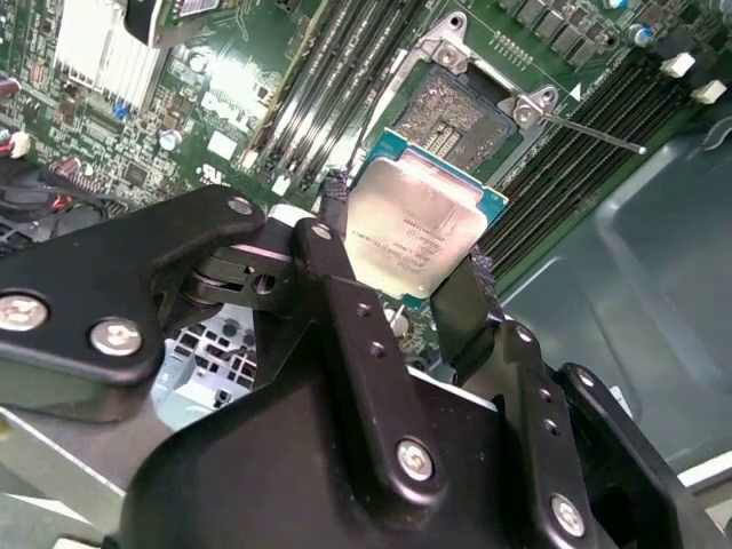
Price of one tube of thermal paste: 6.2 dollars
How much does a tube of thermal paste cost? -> A tube of thermal paste costs 6.2 dollars.
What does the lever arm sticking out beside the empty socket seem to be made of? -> Shiny metal
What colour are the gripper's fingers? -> Black
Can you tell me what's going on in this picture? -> A black robotic gripper is holding a processor chip near an open socket on a green circuit board.
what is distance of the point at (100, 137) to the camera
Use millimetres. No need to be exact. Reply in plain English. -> Maybe 248mm.
